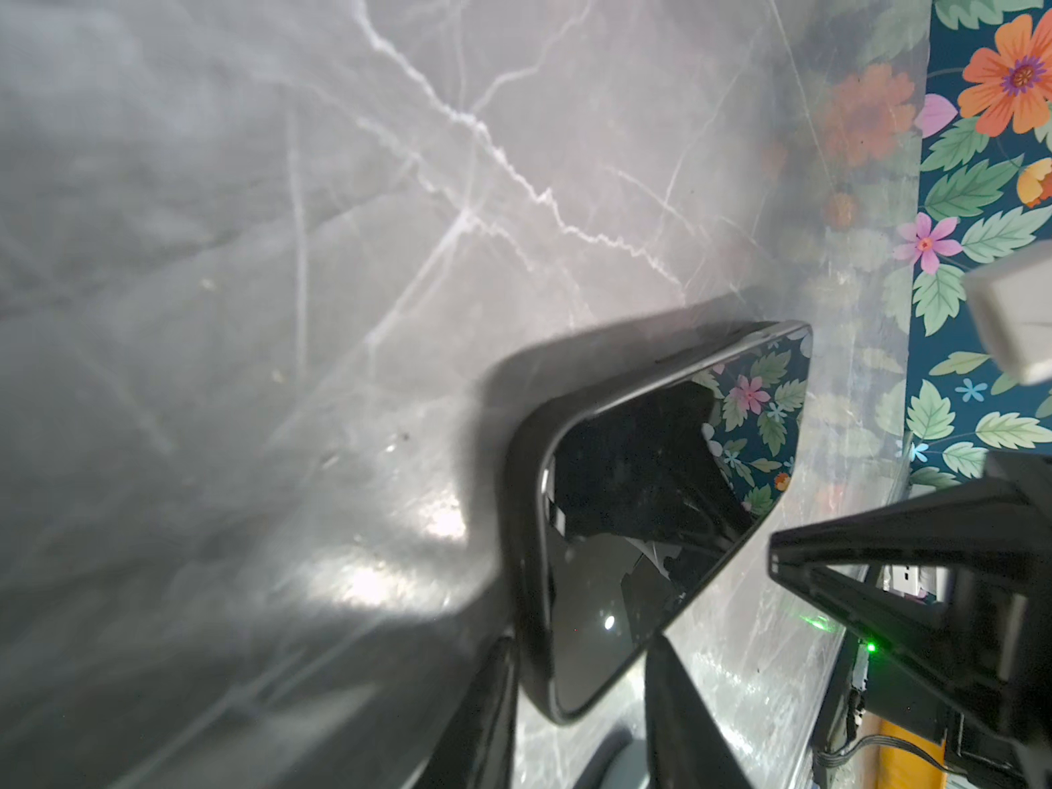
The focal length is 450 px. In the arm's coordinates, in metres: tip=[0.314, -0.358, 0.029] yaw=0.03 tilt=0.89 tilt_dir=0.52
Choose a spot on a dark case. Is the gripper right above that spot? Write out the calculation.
Dark case: at (524, 542)
Going straight down, the gripper lands at: (563, 655)
Error right in the picture ≈ -0.008 m
Error up in the picture ≈ 0.025 m
Picture right, in the arm's axes = (cos(yaw), sin(yaw)) = (cos(0.03), sin(0.03)) = (1.000, 0.030)
Picture up, in the arm's axes = (-sin(yaw), cos(yaw)) = (-0.030, 1.000)
Move = error right · picture right + error up · picture up = -0.008 · (1.000, 0.030) + 0.025 · (-0.030, 1.000) = (-0.009, 0.025) m
Target = tip + move = (0.314, -0.358) + (-0.009, 0.025) = (0.305, -0.333) m
Length of the move = √((-0.009)² + 0.025²) = 0.027 m
Lined up (within 0.02 m)? 0.027 ≥ 0.02, so no
